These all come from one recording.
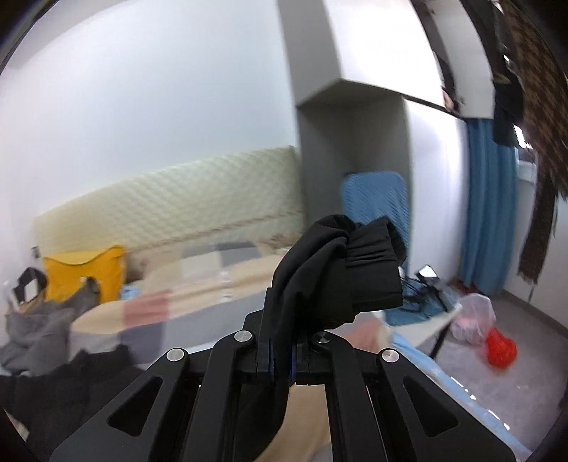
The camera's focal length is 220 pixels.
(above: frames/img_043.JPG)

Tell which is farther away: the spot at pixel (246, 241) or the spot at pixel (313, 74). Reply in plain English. The spot at pixel (246, 241) is farther.
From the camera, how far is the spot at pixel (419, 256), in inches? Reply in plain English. Roughly 37.5 inches from the viewpoint.
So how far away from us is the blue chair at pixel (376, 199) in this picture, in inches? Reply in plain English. Roughly 31.4 inches.
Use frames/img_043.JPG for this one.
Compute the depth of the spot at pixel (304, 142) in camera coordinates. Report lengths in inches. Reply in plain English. Close to 42.1 inches.
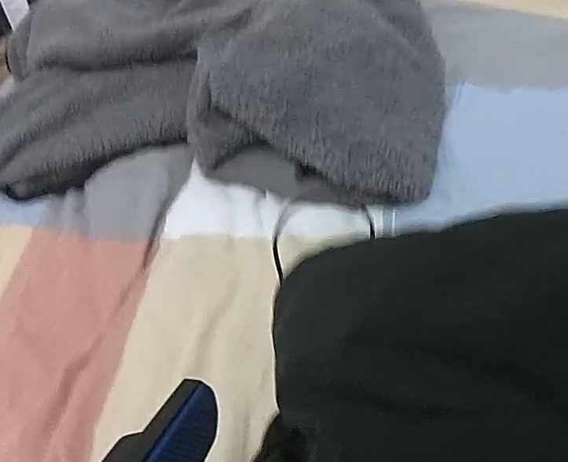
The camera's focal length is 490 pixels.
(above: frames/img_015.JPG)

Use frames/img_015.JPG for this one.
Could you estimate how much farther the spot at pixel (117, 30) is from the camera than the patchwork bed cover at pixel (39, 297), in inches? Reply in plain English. Around 4.3 inches, I think.
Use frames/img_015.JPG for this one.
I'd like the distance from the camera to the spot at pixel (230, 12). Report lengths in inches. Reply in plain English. Estimated at 15.7 inches.
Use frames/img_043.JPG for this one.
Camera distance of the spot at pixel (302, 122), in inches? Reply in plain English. Looks like 40.7 inches.
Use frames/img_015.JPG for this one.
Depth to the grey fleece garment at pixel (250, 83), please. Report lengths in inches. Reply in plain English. It's roughly 12.8 inches from the lens.
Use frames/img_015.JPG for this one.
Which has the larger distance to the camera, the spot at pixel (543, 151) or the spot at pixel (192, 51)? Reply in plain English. The spot at pixel (192, 51), I'd say.
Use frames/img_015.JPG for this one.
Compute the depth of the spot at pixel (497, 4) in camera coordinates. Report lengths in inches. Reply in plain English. Looks like 17.2 inches.
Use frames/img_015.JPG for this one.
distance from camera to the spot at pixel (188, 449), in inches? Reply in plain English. Somewhere near 3.8 inches.
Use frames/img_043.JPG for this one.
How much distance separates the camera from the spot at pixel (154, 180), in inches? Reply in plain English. 35.5 inches.
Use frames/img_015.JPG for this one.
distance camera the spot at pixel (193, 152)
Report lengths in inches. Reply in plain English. The camera is 15.4 inches from the spot at pixel (193, 152).
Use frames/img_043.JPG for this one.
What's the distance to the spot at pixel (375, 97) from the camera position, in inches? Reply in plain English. 32.0 inches or so.
